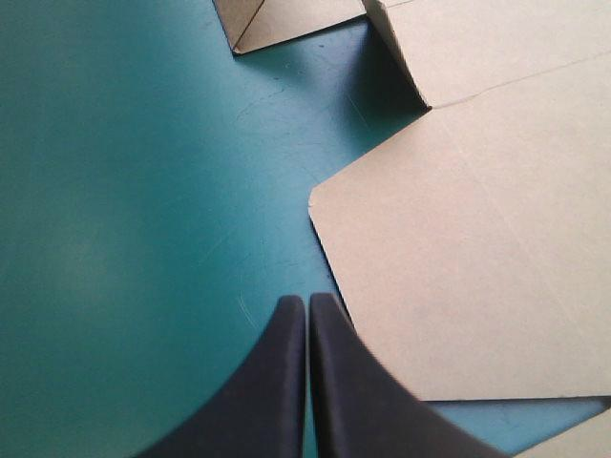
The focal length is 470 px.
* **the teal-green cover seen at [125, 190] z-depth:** 281 millimeters
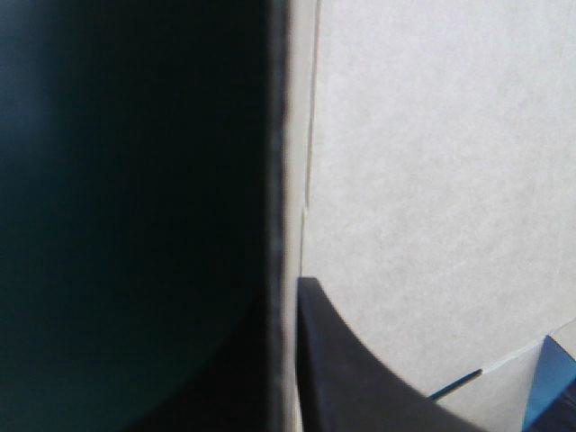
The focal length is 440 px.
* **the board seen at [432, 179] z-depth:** 181 millimeters
